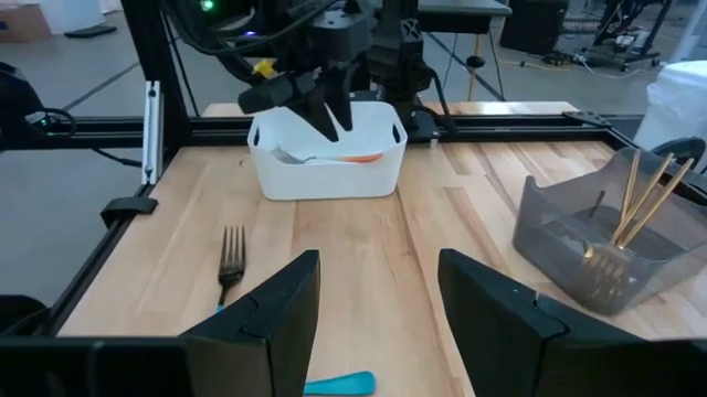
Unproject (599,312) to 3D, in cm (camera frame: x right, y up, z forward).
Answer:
(23.3, -10.5, 33.2)

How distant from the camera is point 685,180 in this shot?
399 millimetres

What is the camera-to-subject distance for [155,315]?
1.051 feet

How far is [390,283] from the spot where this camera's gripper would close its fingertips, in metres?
0.258

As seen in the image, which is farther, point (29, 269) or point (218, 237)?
point (29, 269)

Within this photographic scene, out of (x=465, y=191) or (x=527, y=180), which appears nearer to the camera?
(x=527, y=180)

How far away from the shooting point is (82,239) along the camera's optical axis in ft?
5.071

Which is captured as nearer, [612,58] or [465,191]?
[465,191]

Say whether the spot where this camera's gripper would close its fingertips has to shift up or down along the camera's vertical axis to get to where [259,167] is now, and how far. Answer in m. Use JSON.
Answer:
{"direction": "up", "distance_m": 0.060}

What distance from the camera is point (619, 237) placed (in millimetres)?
365

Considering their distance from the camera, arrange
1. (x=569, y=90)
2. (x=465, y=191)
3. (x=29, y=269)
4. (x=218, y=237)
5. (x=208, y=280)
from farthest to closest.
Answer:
(x=569, y=90) → (x=29, y=269) → (x=465, y=191) → (x=218, y=237) → (x=208, y=280)

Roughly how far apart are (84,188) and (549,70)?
404.8 centimetres

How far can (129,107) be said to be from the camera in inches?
103.45

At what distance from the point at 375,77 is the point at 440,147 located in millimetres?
154

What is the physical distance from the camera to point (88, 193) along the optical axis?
1.815 m

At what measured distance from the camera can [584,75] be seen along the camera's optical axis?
350.6 centimetres

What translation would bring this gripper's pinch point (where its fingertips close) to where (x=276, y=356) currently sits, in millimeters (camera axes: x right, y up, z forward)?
(-23, -8, -49)

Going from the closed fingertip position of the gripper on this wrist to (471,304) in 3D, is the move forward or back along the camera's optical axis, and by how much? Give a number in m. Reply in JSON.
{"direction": "back", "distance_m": 0.025}

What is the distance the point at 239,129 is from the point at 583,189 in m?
0.512

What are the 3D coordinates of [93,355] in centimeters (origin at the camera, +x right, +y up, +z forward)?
(-2.5, -1.5, 3.4)

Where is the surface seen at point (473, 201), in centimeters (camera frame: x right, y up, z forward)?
(16.2, -0.1, 47.3)

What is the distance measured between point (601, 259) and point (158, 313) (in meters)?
0.398

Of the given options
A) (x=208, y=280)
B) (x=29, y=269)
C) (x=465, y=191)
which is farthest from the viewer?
(x=29, y=269)

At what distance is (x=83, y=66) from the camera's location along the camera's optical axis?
11.059ft

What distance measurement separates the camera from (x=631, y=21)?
3706 mm

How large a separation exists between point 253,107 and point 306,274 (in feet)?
0.981

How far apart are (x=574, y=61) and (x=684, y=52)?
1027 millimetres
